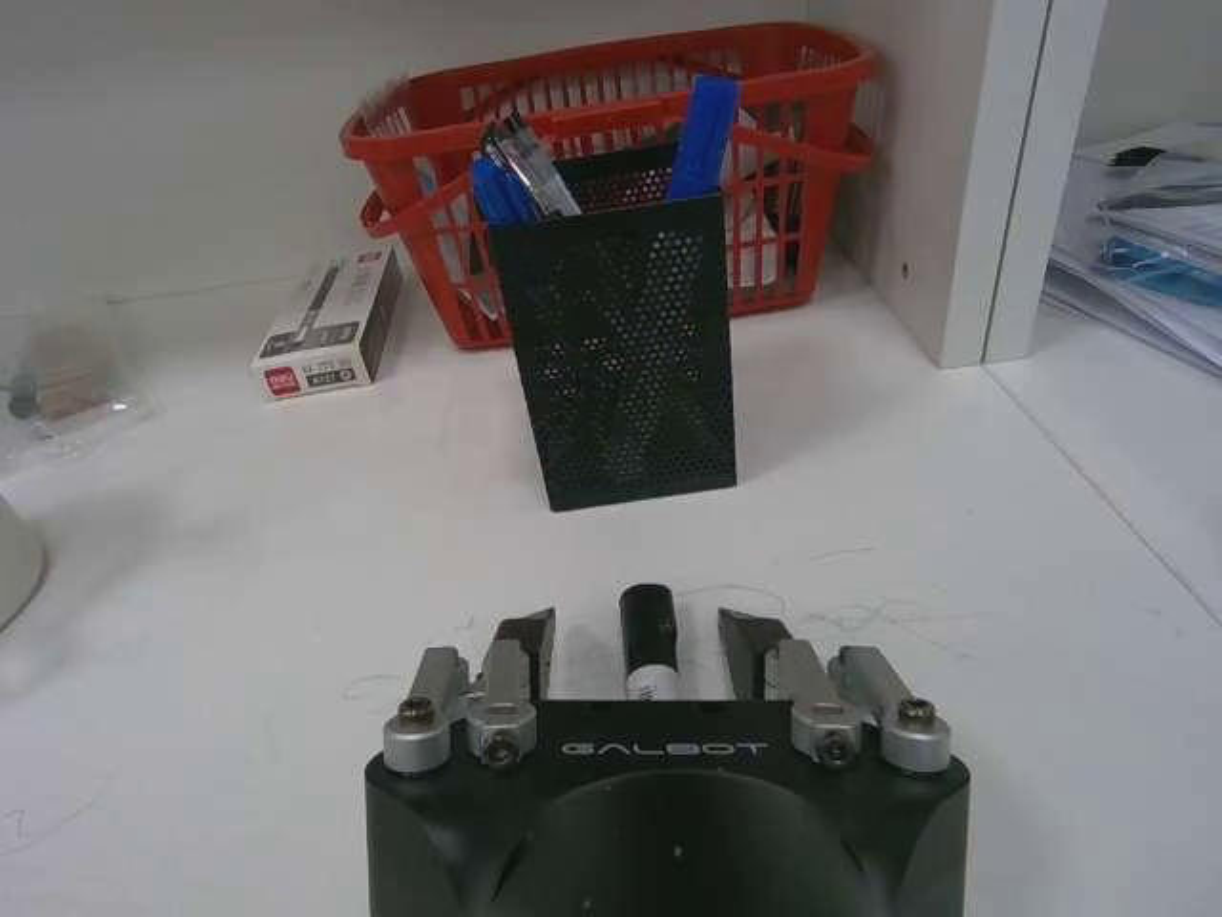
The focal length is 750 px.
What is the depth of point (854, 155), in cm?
31.4
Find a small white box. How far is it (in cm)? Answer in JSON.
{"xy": [329, 319], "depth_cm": 38.2}
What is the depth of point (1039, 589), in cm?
21.5
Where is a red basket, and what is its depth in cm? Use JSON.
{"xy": [802, 113], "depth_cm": 30.9}
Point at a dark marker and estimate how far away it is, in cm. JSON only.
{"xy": [650, 640], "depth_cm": 19.9}
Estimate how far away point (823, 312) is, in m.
0.367
